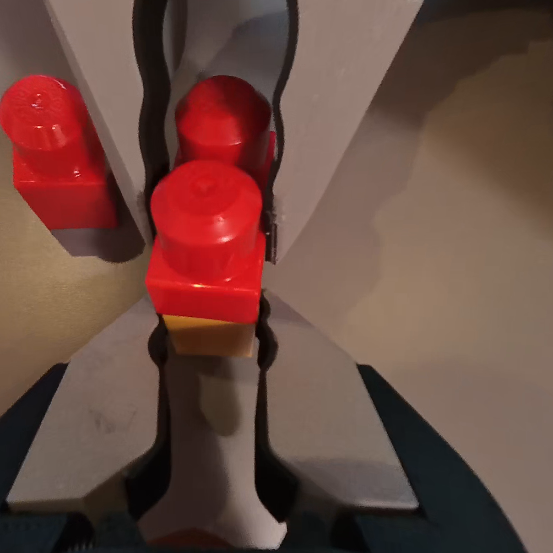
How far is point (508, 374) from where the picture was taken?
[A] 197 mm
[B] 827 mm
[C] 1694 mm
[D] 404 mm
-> [A] 197 mm
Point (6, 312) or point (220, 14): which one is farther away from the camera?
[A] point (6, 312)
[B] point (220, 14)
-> [B] point (220, 14)
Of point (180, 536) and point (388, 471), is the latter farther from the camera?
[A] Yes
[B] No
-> [B] No
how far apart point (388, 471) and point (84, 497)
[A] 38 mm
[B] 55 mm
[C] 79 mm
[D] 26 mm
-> [B] 55 mm
